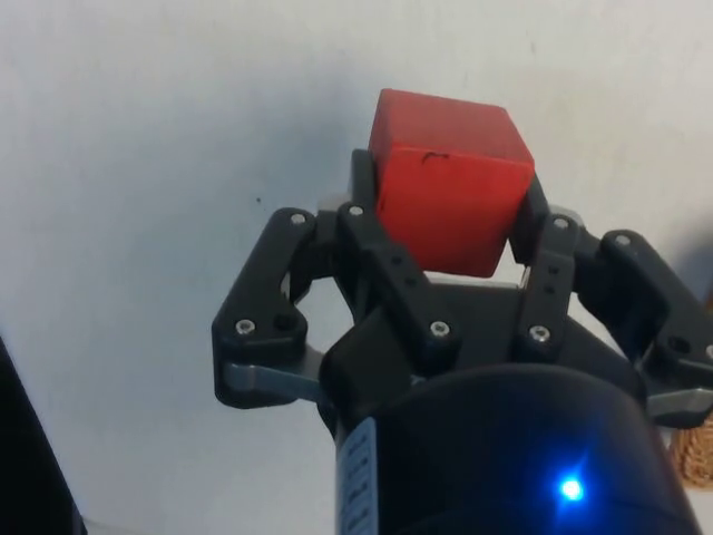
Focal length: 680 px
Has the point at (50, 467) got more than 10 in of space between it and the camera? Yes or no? Yes.
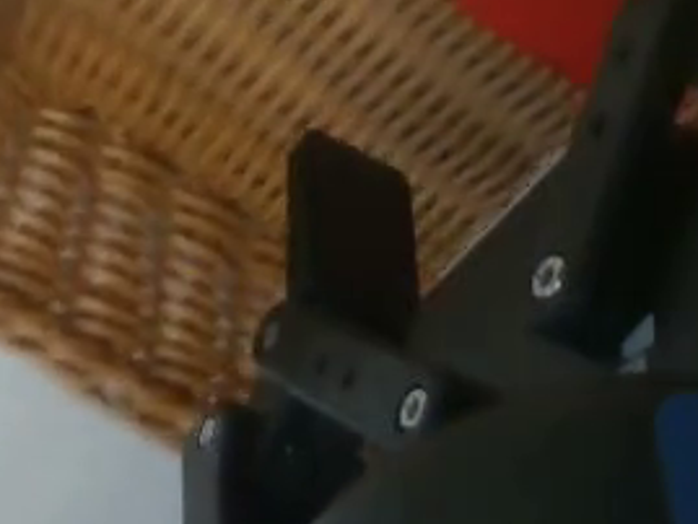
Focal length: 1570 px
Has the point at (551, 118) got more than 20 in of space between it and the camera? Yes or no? No.
